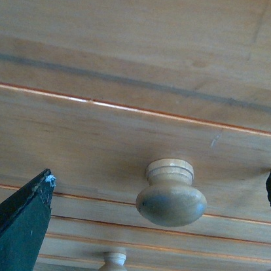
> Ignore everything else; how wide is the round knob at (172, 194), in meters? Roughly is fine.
0.02 meters or so.
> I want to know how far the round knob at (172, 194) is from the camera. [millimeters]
It's 86 millimeters away.
